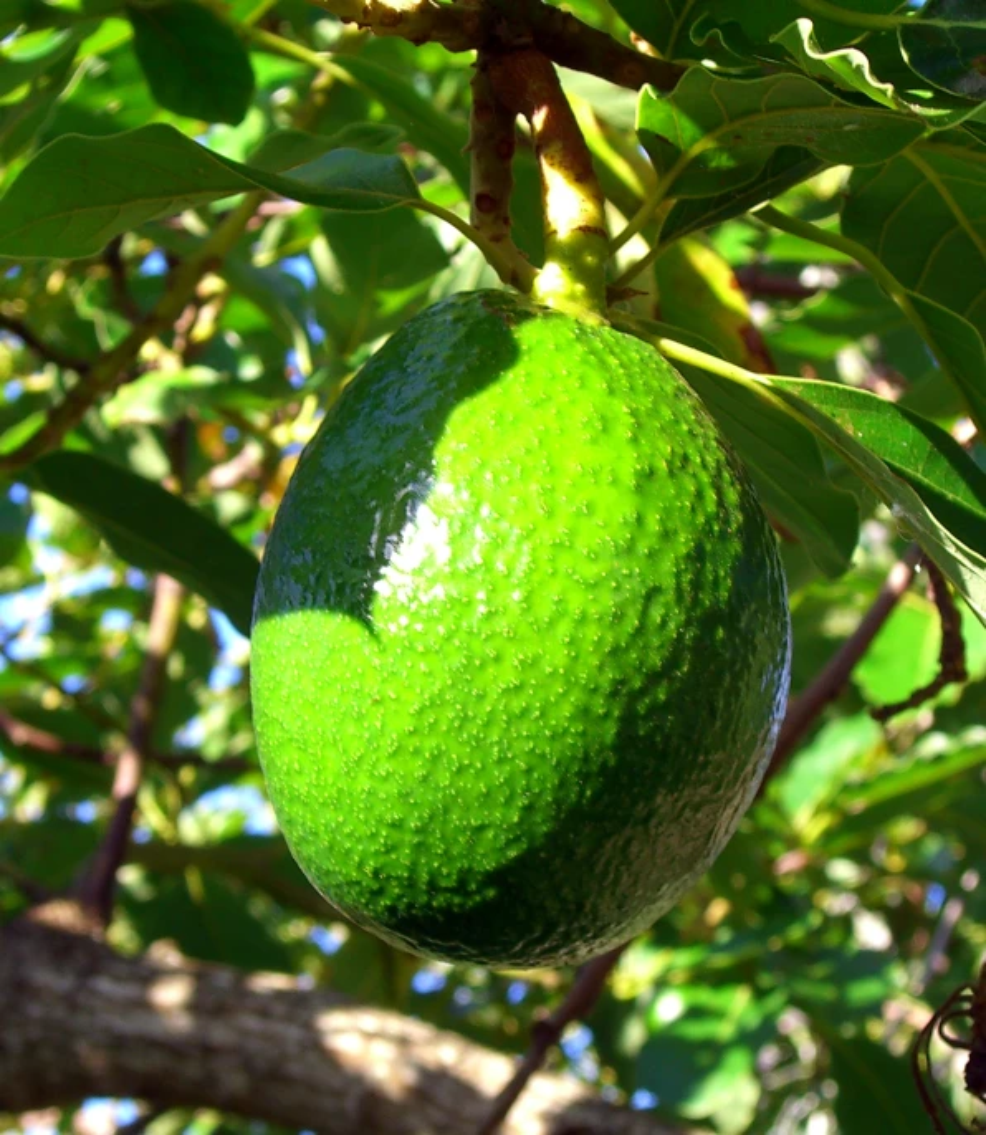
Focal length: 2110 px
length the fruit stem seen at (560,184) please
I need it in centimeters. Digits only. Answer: 4.9
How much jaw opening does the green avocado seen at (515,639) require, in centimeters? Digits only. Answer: 8.7
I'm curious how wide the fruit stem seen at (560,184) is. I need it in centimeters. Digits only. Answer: 1.0
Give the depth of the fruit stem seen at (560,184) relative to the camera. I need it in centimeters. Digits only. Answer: 38.3
